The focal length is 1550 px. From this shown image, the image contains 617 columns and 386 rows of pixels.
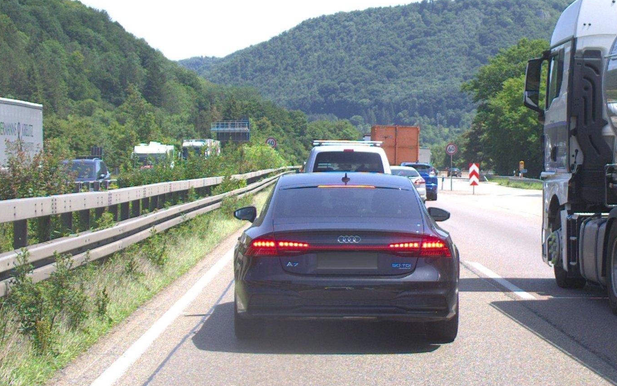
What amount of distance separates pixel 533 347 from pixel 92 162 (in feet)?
33.5

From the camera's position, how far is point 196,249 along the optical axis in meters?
23.1

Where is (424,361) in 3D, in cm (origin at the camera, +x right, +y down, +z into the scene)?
(89, 130, 1202)

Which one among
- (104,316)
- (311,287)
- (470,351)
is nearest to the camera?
(311,287)

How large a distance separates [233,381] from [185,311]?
5.10m

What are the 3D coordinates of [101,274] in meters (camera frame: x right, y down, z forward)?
(-2.09, 0.81, 15.68)

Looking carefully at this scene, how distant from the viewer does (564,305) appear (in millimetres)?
16682

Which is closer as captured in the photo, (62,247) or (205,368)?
(205,368)

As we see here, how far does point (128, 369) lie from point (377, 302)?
1.92m

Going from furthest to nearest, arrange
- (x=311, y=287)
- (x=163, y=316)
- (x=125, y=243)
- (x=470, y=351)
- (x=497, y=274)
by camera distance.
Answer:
(x=497, y=274) > (x=125, y=243) > (x=163, y=316) > (x=470, y=351) > (x=311, y=287)

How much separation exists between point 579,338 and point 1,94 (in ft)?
135

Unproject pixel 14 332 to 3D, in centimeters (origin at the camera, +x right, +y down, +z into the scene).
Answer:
(-206, 97, 1088)

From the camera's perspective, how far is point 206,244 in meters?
24.1

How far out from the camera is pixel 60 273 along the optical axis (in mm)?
14076

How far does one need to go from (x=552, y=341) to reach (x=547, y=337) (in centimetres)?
41

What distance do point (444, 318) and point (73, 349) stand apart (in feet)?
9.24

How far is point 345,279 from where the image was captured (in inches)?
463

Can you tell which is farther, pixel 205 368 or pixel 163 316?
pixel 163 316

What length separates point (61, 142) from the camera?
22.3 m

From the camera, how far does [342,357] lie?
12.2 meters

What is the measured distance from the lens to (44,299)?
38.9ft

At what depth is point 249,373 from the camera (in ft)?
36.7

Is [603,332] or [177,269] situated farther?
[177,269]
